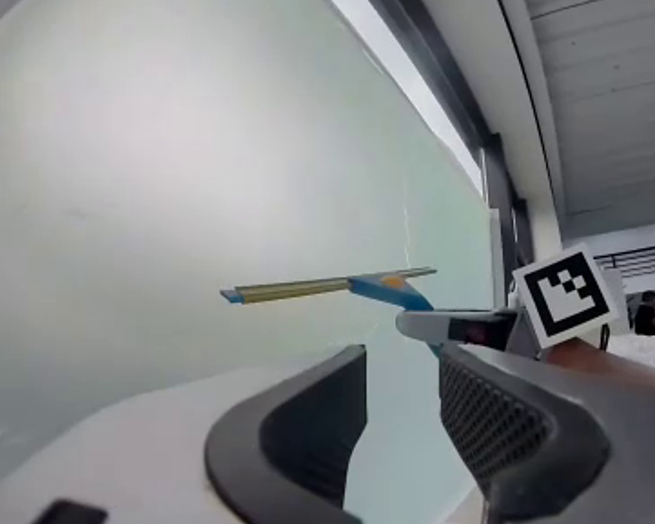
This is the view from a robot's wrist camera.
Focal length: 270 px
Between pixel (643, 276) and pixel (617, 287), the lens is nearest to pixel (617, 287).
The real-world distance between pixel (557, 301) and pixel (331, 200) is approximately 0.382 meters.
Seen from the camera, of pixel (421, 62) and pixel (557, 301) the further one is pixel (421, 62).
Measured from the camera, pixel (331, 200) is 0.473 meters away.
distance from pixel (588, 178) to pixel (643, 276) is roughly 5.199 meters
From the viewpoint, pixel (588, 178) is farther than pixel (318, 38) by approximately 1.318 meters.
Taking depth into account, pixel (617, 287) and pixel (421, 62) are 1.991 meters apart.
